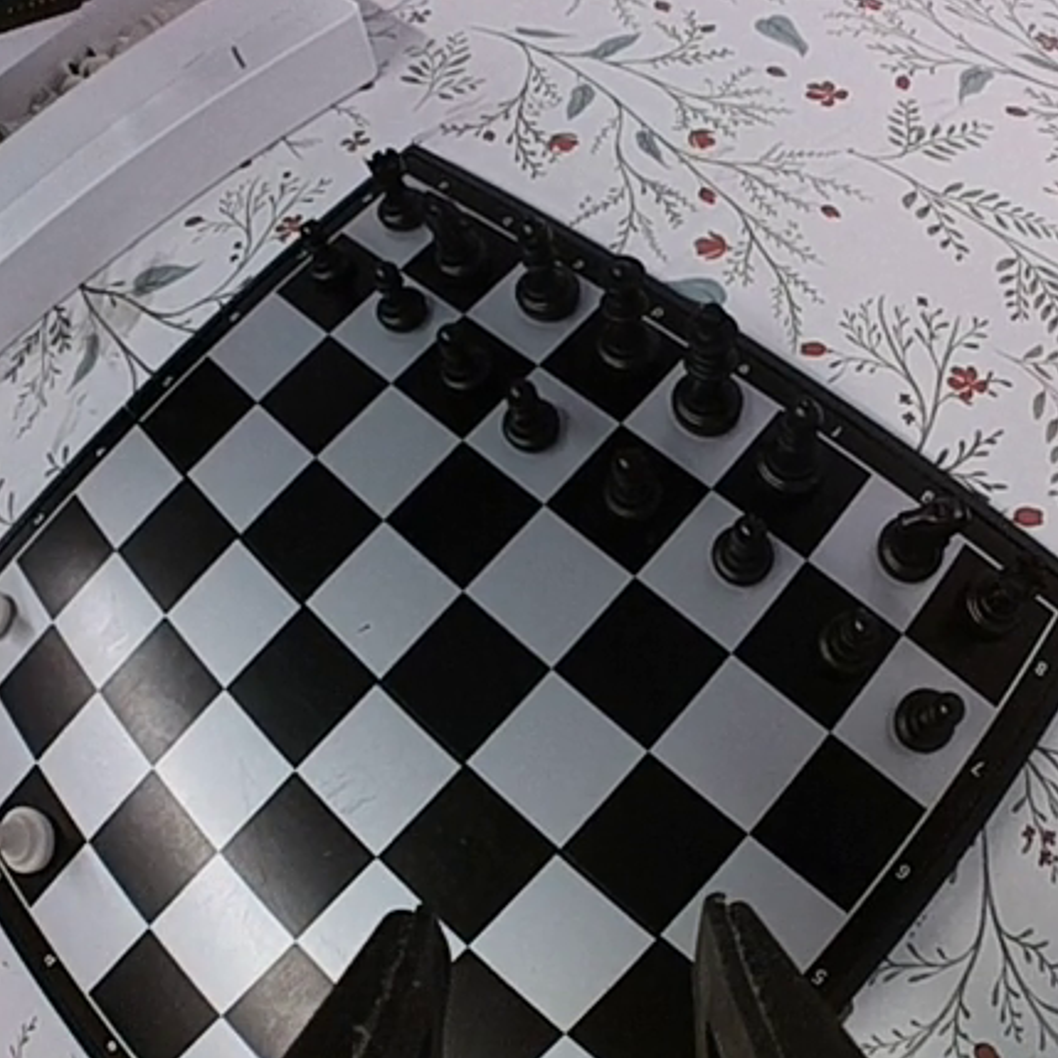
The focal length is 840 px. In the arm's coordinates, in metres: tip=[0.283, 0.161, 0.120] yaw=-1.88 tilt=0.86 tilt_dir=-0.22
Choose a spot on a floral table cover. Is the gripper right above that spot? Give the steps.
Floral table cover: at (970, 183)
Where the gripper would land: (611, 904)
Offset right in the picture: about 0.148 m
Offset up in the picture: about 0.231 m
Picture right, in the arm's axes = (cos(yaw), sin(yaw)) = (cos(-1.88), sin(-1.88)) = (-0.304, -0.953)
Picture up, in the arm's axes = (-sin(yaw), cos(yaw)) = (0.953, -0.304)
Move = offset right * picture right + offset up * picture up = 0.148 * (-0.304, -0.953) + 0.231 * (0.953, -0.304) = (0.175, -0.211) m
Goal = tip + move = (0.283, 0.161) + (0.175, -0.211) = (0.458, -0.050) m
Distance to move = sqrt(0.175^2 + (-0.211)^2) = 0.274 m
Lined up (within 0.02 m)? 0.274 >= 0.02, so no
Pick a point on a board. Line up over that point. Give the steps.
Board: at (344, 659)
Where the gripper would land: (611, 904)
Offset right in the picture: about -0.067 m
Offset up in the picture: about 0.063 m
Picture right, in the arm's axes = (cos(yaw), sin(yaw)) = (cos(-1.88), sin(-1.88)) = (-0.304, -0.953)
Picture up, in the arm's axes = (-sin(yaw), cos(yaw)) = (0.953, -0.304)
Move = offset right * picture right + offset up * picture up = -0.067 * (-0.304, -0.953) + 0.063 * (0.953, -0.304) = (0.080, 0.045) m
Goal = tip + move = (0.283, 0.161) + (0.080, 0.045) = (0.363, 0.206) m
Distance to move = sqrt(0.080^2 + 0.045^2) = 0.092 m
Already lined up (within 0.02 m)? 0.092 >= 0.02, so no
